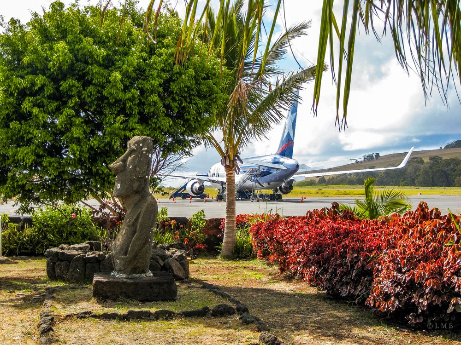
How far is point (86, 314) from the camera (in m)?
5.656
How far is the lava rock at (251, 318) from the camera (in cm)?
558.6
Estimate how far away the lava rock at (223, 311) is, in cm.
598.0
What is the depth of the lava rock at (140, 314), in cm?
566.8
